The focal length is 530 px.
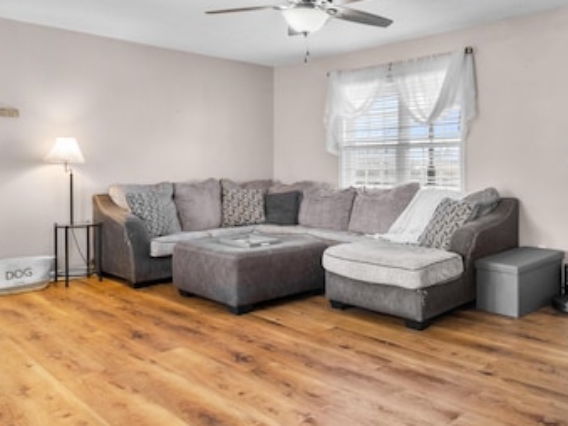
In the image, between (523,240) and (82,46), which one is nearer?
(523,240)

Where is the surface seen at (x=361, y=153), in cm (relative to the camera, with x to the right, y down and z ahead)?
(87, -67, 586)

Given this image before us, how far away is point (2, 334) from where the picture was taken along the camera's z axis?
3.73m

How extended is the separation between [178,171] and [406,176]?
252cm

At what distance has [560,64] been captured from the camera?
13.3 ft

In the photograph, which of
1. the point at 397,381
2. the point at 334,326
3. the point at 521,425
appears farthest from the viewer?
the point at 334,326

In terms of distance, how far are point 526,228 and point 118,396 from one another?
3391mm

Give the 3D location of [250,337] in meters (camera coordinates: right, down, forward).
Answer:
(-0.19, 0.78, 3.49)

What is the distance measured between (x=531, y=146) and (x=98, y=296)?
3860mm

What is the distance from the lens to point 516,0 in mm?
3885

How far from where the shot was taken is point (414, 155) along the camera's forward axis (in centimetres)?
532

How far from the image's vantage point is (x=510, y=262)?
378cm

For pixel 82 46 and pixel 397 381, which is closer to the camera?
pixel 397 381

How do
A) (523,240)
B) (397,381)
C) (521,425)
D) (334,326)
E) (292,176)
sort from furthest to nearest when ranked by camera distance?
1. (292,176)
2. (523,240)
3. (334,326)
4. (397,381)
5. (521,425)

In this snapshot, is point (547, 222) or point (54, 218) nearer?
point (547, 222)

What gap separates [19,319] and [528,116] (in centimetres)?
422

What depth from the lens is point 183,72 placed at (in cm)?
607

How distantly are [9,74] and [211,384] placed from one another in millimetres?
3710

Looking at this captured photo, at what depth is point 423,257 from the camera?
11.7 ft

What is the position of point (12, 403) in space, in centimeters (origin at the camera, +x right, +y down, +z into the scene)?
(-121, 85, 267)

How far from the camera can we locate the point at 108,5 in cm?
442

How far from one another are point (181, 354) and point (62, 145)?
8.64 feet

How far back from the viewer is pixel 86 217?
5.58 meters
